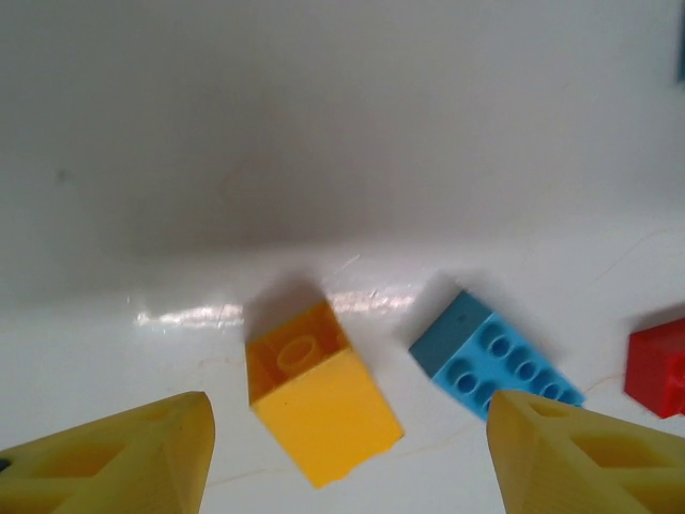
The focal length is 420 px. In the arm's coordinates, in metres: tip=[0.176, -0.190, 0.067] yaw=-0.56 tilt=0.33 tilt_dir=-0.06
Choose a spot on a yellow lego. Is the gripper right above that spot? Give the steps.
Yellow lego: at (315, 395)
Where the gripper would land: (328, 368)
Offset right in the image ≈ -0.003 m
Offset up in the image ≈ -0.008 m
Image right, in the arm's axes = (cos(yaw), sin(yaw)) = (cos(-0.56), sin(-0.56)) = (0.847, -0.531)
Image up, in the arm's axes = (-sin(yaw), cos(yaw)) = (0.531, 0.847)
Move = offset right * image right + offset up * image up = -0.003 * (0.847, -0.531) + (-0.008) * (0.531, 0.847) = (-0.007, -0.005) m
Target = tip + move = (0.176, -0.190) + (-0.007, -0.005) = (0.169, -0.195) m
Length of the move = sqrt((-0.007)^2 + (-0.005)^2) = 0.009 m
Lined up (within 0.02 m)? 0.009 < 0.02, so yes
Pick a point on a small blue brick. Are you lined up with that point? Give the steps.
Small blue brick: at (469, 352)
Where the gripper would land: (328, 368)
Offset right in the image ≈ 0.050 m
Offset up in the image ≈ -0.011 m, after correcting for the viewing angle (in raw pixels, the point is above the landing spot)
Image right, in the arm's axes = (cos(yaw), sin(yaw)) = (cos(-0.56), sin(-0.56)) = (0.847, -0.531)
Image up, in the arm's axes = (-sin(yaw), cos(yaw)) = (0.531, 0.847)
Move = offset right * image right + offset up * image up = 0.050 * (0.847, -0.531) + (-0.011) * (0.531, 0.847) = (0.037, -0.036) m
Target = tip + move = (0.176, -0.190) + (0.037, -0.036) = (0.213, -0.226) m
Length of the move = sqrt(0.037^2 + (-0.036)^2) = 0.052 m
Lined up (within 0.02 m)? 0.052 >= 0.02, so no
